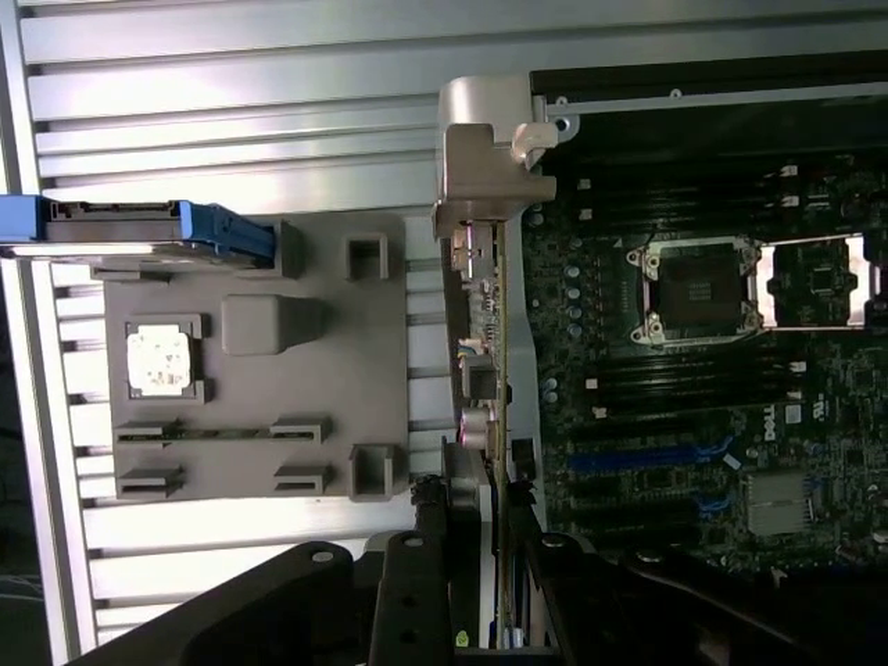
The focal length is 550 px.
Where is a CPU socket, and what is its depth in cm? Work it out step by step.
Location: (698, 280)
Opposite edges: (640, 294), (754, 289)
Span in pixels = √((754 − 640)² + (294 − 289)²) = 114 px
True span ≈ 8.2 cm
Distance = focal length × true span ÷ span in pixels = 550 × 8.2 ÷ 114 = 39.6 cm
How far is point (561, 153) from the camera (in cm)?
33.8
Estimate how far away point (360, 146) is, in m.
0.397
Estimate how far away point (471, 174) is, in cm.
12.9
